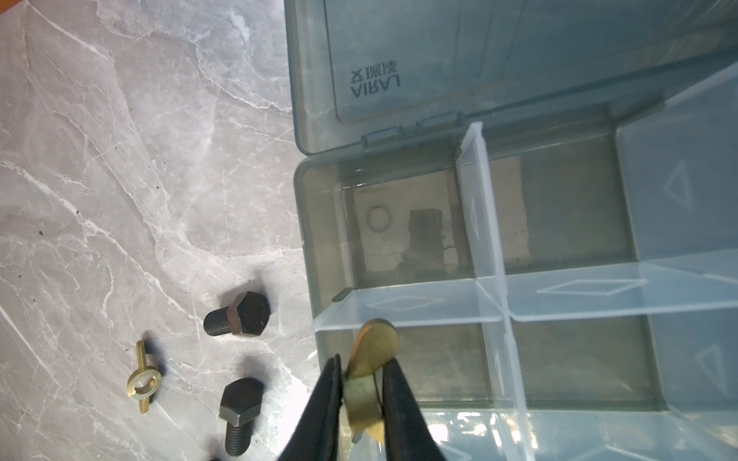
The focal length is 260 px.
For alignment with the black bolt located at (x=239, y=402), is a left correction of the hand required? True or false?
true

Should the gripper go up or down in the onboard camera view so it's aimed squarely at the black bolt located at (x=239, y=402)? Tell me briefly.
Down, toward the black bolt located at (x=239, y=402).

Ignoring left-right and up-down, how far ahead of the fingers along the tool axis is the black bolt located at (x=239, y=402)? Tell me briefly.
Close to 0.035 metres.

